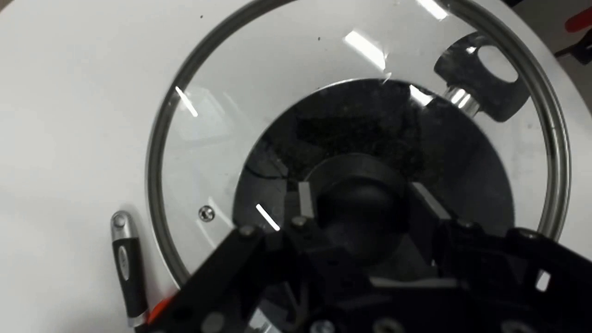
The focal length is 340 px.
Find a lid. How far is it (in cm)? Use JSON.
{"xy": [379, 90], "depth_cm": 20.1}
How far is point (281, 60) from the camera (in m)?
0.40
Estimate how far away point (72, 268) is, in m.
0.41
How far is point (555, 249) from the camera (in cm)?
11.1
